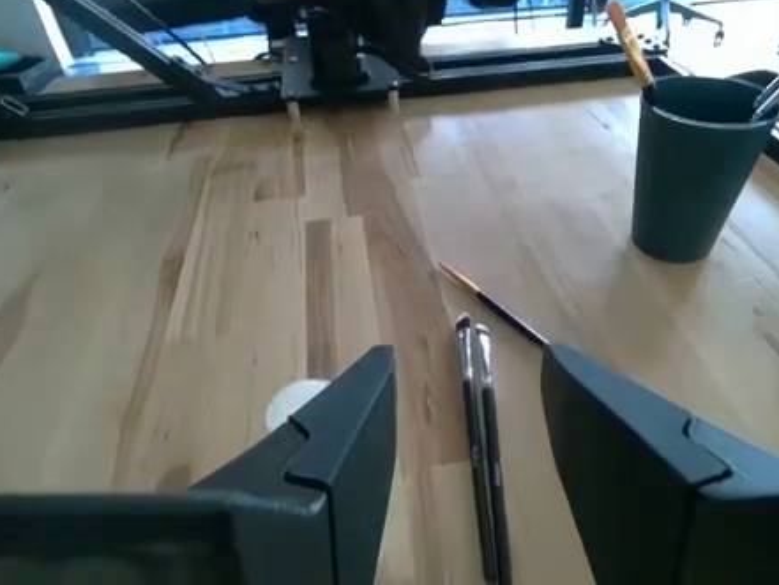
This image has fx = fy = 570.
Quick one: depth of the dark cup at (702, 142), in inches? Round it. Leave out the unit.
13

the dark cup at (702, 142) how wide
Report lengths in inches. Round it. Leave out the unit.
3

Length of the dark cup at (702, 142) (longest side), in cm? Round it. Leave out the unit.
12

